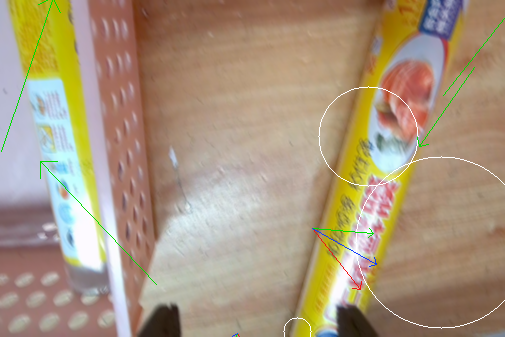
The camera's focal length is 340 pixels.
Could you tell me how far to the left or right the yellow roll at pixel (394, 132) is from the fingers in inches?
2.6 in to the right
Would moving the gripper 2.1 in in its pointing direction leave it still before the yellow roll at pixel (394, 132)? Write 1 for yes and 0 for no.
1
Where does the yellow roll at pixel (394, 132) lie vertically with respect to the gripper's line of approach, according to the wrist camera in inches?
0.4 in up
